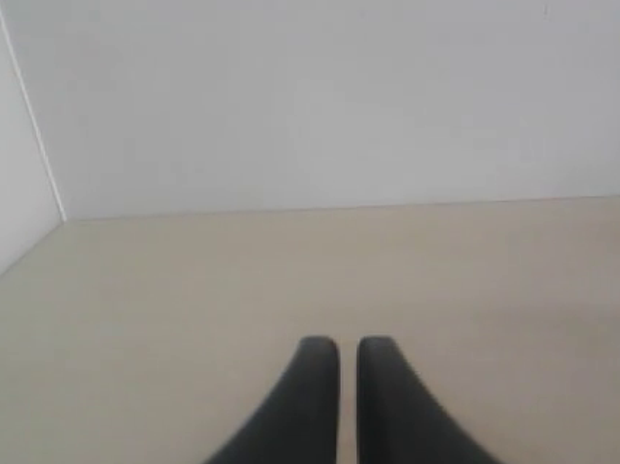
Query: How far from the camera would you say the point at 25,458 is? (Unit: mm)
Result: 424 millimetres.
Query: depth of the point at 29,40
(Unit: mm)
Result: 638 millimetres.
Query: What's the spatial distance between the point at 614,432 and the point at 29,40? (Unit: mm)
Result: 553 millimetres.
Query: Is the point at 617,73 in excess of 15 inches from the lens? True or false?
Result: True.
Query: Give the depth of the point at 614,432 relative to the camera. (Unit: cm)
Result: 37.6 centimetres.
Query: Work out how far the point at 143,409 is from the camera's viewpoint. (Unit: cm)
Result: 45.0 centimetres.
